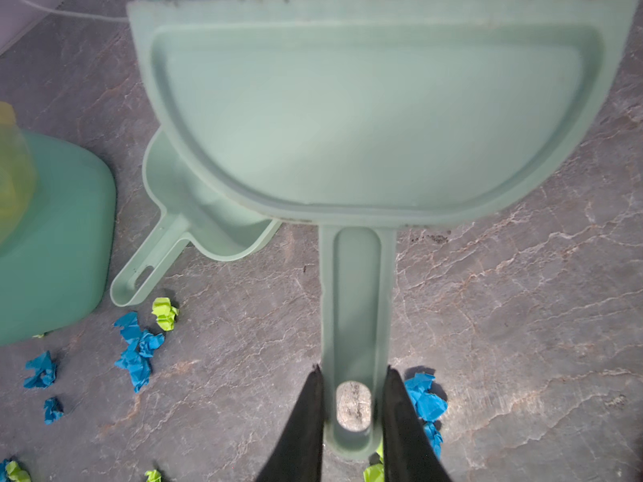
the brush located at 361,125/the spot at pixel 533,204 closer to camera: brush located at 361,125
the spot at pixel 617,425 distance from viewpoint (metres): 0.148
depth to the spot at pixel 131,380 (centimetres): 32.0
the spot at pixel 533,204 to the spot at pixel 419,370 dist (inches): 5.3
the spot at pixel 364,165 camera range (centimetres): 6.8
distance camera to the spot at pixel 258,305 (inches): 9.8
